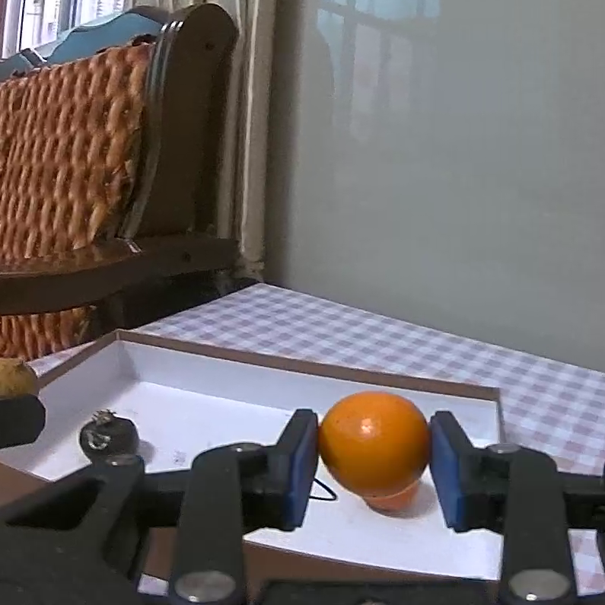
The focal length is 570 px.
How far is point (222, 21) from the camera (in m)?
0.72
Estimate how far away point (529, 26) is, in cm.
58.8
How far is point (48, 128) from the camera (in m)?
0.83
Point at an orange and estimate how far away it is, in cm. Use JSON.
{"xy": [373, 434], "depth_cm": 13.3}
